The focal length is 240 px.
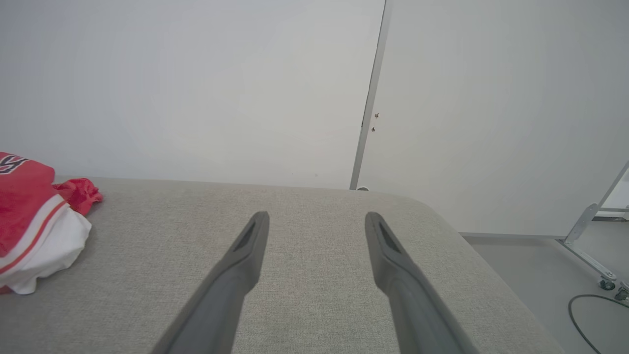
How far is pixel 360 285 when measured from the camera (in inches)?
10.71

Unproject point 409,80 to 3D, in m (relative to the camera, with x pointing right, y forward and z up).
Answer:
(0.242, 0.607, 0.242)

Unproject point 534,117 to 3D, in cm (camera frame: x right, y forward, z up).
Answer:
(64.3, 68.1, 17.4)

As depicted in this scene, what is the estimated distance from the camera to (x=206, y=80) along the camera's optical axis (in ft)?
1.754

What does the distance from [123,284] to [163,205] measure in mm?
143

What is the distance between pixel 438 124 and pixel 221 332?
0.734 metres

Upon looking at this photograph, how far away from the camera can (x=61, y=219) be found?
0.245 meters

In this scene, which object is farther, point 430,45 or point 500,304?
point 430,45

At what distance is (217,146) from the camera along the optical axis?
0.609 metres

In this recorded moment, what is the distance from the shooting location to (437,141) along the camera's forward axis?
2.278 ft

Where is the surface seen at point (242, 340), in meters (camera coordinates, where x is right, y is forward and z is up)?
(-0.061, 0.208, -0.141)

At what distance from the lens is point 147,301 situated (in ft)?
0.732

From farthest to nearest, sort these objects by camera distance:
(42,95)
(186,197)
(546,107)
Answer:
(546,107)
(42,95)
(186,197)

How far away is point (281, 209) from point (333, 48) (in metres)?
0.372

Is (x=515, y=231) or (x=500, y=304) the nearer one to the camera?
(x=500, y=304)

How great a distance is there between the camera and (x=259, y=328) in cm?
21.8

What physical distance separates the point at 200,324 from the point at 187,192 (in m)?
0.381

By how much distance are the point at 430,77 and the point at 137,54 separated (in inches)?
26.54

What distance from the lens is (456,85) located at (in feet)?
2.041

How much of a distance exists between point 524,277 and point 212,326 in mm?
1101

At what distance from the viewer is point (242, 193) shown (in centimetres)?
42.5

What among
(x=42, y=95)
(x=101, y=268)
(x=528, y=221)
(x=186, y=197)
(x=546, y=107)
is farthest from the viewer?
(x=528, y=221)
